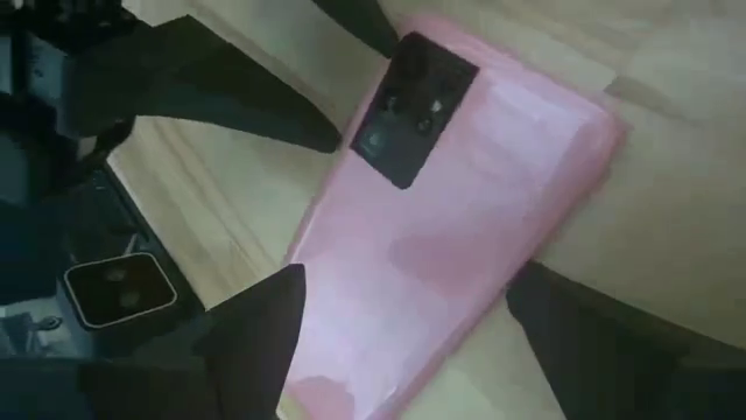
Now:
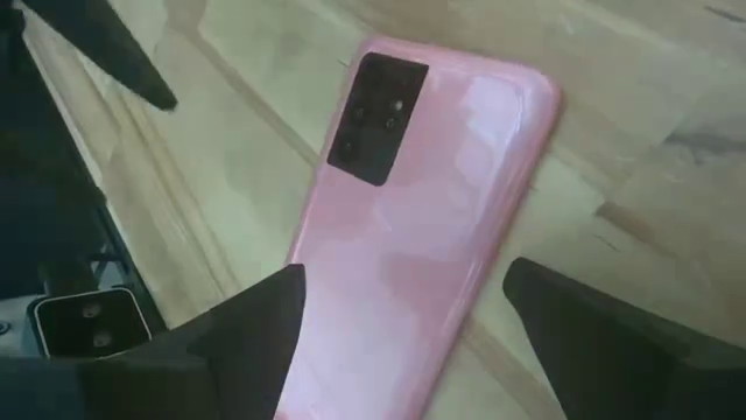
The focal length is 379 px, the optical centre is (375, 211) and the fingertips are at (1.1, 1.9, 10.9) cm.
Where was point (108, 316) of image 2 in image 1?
[134, 279]
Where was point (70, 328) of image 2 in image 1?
[97, 293]
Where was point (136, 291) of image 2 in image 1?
[158, 254]
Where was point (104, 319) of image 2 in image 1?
[129, 281]
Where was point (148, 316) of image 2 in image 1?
[172, 276]
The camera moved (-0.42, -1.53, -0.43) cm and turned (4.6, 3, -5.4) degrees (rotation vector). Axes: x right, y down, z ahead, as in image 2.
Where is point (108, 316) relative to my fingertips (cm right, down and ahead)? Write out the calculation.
Match in image 1: (134, 279)
Lens distortion: small
With the camera's turn undone = (134, 279) rotated by (-4.6, -3, 5.4) degrees = (94, 289)
Shift in y = 289 - 316 = -27 px
Pixels from centre = 289 - 211 = 78 px
Depth = (focal length * move down - pixels from centre * move ahead) / shift = (379 * (-1.53) - 78 * (-0.43)) / (-27) = (-579.87 - (-33.54)) / (-27) = -546.33 / (-27) = 20.2 cm
Right of the camera ≈ -14.4 cm
Down from the camera ≈ 5.7 cm
From the fingertips = (right, down, depth) - fingertips = (-14.4, 5.7, 20.2) - (1.1, 1.9, 10.9) = (-15.5, 3.8, 9.3) cm
Would closing now pinch that exact spot? no
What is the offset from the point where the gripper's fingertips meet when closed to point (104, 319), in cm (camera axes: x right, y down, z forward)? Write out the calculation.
Match in image 1: (129, 281)
Lens distortion: small
With the camera's turn undone = (129, 281) rotated by (-4.6, -3, 5.4) degrees = (88, 290)
Shift in y = 290 - 319 = -29 px
Pixels from centre = 290 - 211 = 79 px
Depth = (focal length * move down - pixels from centre * move ahead) / shift = (379 * (-1.53) - 79 * (-0.43)) / (-29) = (-579.87 - (-33.97)) / (-29) = -545.9 / (-29) = 18.8 cm
Right of the camera ≈ -13.6 cm
Down from the camera ≈ 5.4 cm
From the fingertips = (right, down, depth) - fingertips = (-13.6, 5.4, 18.8) - (1.1, 1.9, 10.9) = (-14.7, 3.5, 7.9) cm
Would closing now pinch that exact spot? no
